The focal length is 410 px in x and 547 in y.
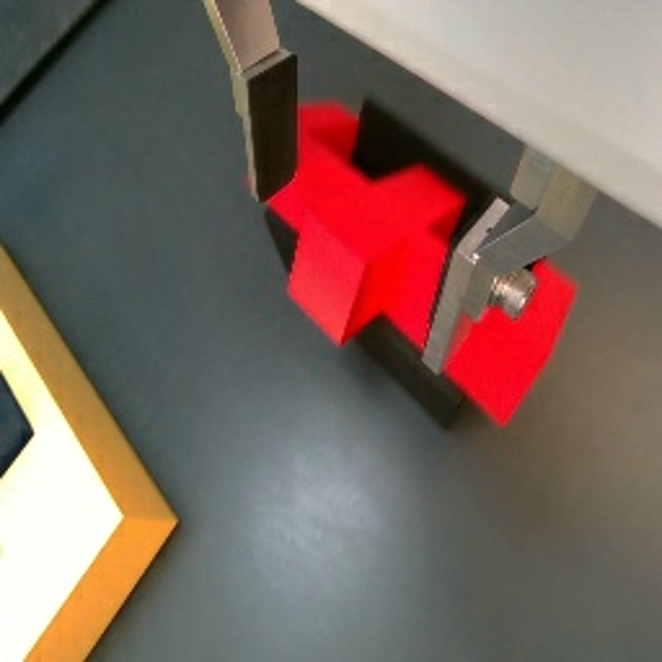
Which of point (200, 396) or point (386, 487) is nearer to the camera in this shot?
point (386, 487)

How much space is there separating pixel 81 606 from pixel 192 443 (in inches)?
3.09

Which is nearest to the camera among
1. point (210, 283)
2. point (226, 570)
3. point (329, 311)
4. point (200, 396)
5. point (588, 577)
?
point (329, 311)

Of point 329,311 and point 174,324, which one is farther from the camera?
point 174,324

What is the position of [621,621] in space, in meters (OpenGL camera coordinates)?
(0.135, -0.098, -0.182)

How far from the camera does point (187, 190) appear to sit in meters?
0.289

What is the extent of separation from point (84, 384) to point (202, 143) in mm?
150

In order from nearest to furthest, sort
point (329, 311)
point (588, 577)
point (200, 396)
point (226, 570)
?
point (329, 311)
point (588, 577)
point (226, 570)
point (200, 396)

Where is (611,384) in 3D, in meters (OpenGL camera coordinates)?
(0.150, -0.020, -0.209)

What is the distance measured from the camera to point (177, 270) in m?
0.273

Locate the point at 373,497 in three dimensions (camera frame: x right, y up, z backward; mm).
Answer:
(27, -65, -214)

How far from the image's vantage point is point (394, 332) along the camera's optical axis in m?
0.185

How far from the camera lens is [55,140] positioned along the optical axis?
0.326 metres

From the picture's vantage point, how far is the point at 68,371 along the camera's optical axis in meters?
0.240

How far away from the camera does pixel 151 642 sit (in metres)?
0.212

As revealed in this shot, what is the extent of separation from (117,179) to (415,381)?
0.249 metres

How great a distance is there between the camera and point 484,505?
0.669 ft

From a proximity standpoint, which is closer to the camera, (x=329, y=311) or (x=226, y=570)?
(x=329, y=311)

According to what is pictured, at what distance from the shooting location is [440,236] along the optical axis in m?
0.202

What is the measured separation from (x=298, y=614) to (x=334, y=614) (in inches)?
0.73

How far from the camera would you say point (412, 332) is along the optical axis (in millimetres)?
180

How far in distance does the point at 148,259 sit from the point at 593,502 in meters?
0.284

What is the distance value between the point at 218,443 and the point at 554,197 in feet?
0.648
